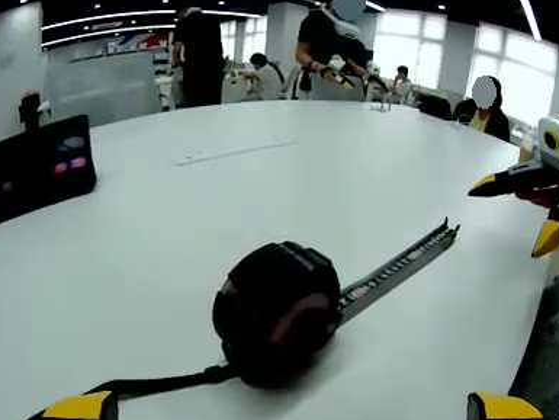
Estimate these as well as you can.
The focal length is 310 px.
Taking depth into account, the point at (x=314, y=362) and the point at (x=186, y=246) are nineteen centimetres apart.
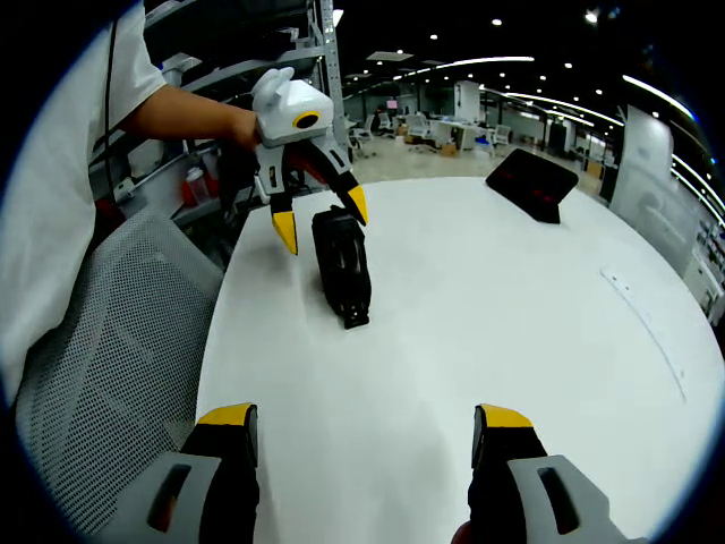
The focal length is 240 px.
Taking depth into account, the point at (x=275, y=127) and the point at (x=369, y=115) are five hundred fifty-one centimetres apart.
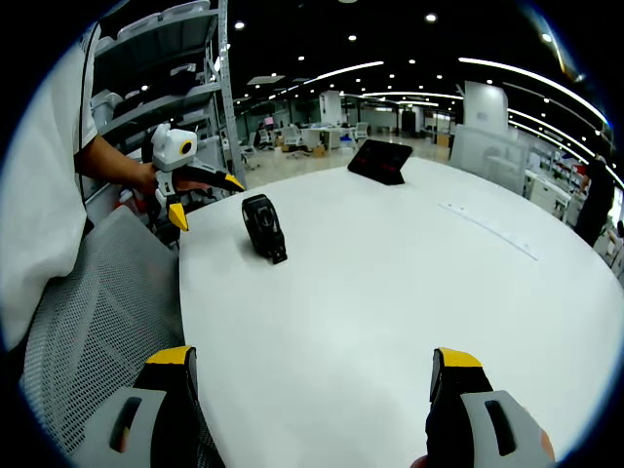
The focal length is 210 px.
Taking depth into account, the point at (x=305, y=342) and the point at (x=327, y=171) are sixty-three centimetres apart.
